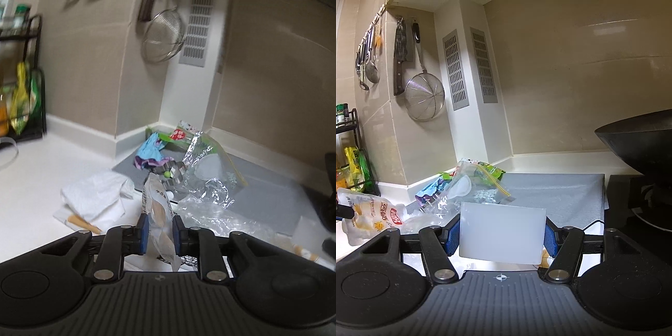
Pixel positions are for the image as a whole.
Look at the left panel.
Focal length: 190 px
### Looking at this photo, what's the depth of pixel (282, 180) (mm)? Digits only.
518

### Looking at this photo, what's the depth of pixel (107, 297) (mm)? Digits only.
46

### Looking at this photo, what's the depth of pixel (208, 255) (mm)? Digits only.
72

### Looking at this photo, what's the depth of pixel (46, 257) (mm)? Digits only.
59

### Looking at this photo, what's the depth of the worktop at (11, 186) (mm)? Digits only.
303

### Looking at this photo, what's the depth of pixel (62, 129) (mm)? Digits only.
518

